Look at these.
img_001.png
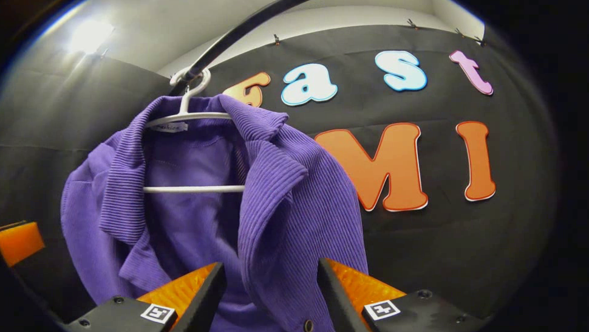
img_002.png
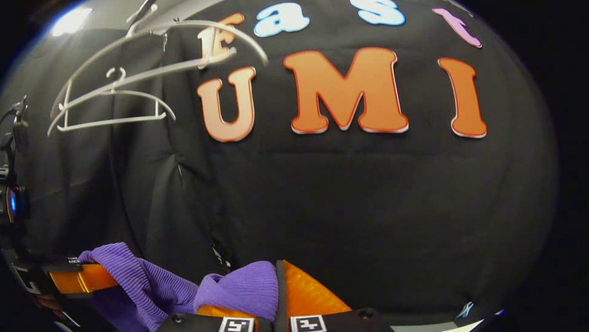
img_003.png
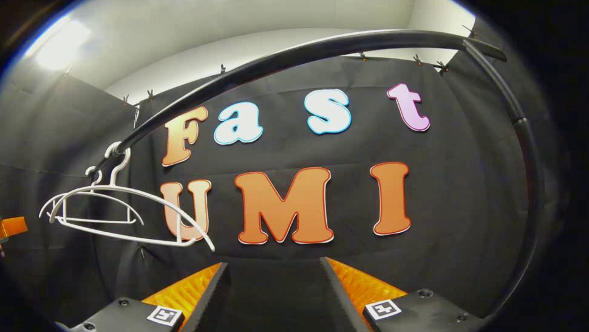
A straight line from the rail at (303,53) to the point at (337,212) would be 65.2 centimetres long.
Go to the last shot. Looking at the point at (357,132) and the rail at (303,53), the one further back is the point at (357,132).
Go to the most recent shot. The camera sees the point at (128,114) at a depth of 104.8 centimetres.
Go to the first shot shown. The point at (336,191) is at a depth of 21.0 centimetres.
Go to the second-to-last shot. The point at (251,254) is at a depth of 88.5 centimetres.
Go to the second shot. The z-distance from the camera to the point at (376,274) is 62.4 centimetres.
